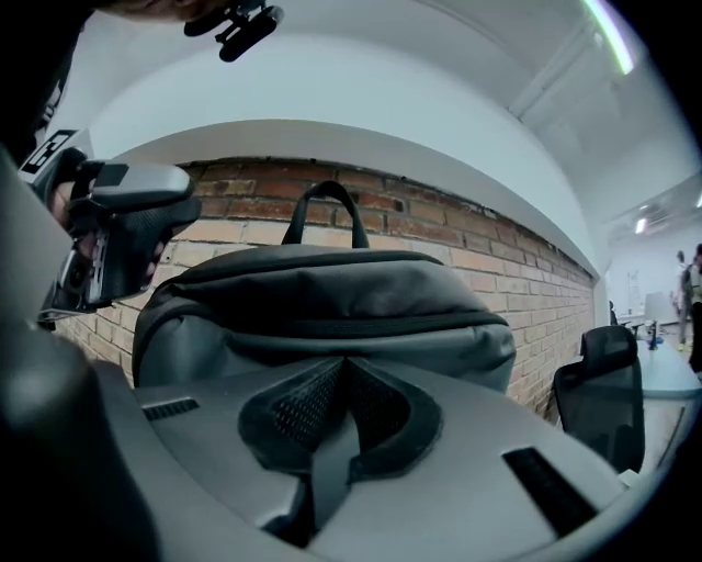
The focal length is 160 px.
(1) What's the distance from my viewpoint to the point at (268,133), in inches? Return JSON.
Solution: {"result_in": 9.3}
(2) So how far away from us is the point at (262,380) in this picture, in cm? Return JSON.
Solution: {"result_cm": 6.5}
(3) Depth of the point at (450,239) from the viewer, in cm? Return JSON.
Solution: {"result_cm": 38.9}
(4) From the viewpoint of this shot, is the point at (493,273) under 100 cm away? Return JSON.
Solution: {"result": true}
